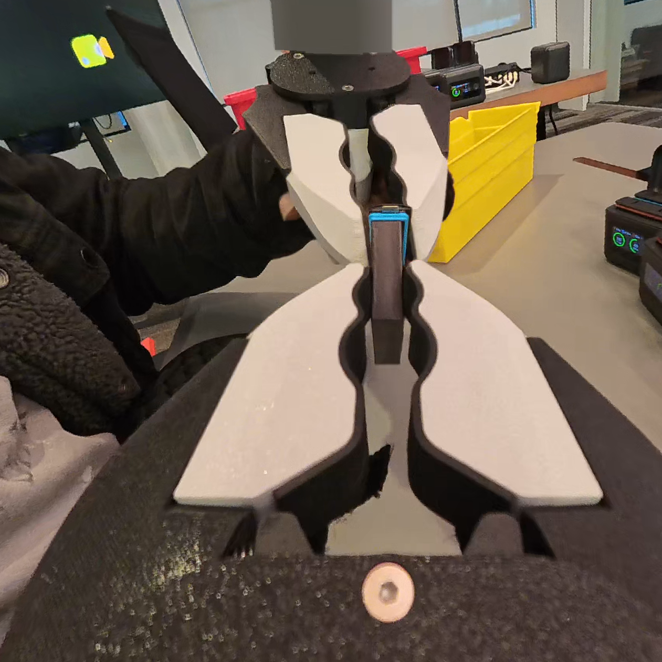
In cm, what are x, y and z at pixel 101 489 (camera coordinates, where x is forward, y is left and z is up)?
(7.2, 3.4, -2.4)

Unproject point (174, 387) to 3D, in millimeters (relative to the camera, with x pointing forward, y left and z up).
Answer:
(357, 119, -42)

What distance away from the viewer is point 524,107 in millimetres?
515

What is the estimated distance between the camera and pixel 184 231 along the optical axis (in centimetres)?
36.2

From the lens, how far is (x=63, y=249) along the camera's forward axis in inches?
12.76

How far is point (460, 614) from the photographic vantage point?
0.049m

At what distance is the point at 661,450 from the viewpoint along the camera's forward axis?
203 millimetres

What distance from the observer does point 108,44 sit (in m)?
2.277

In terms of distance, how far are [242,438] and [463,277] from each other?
0.364 metres

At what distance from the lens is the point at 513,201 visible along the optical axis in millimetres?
522

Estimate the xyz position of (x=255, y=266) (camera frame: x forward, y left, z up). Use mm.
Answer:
(379, 63, 58)

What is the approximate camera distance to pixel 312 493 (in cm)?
7.1

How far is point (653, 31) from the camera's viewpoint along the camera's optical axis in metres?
3.214
